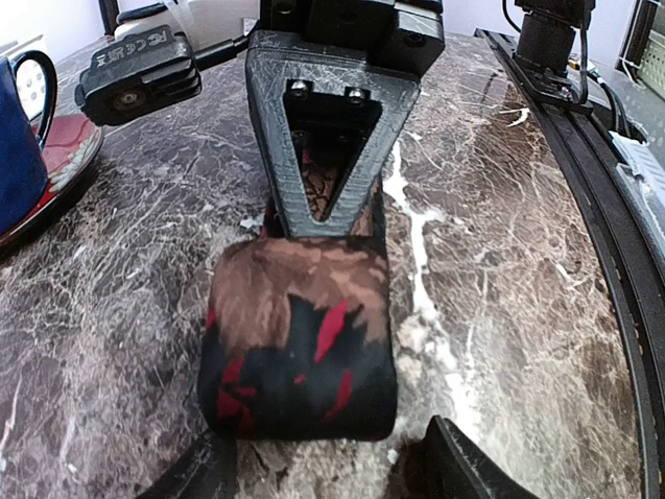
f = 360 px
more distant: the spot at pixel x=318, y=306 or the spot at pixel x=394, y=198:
the spot at pixel x=394, y=198
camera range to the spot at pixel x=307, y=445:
97 mm
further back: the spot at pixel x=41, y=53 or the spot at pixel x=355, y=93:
the spot at pixel x=41, y=53
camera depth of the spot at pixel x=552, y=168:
202 mm
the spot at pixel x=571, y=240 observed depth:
158 mm
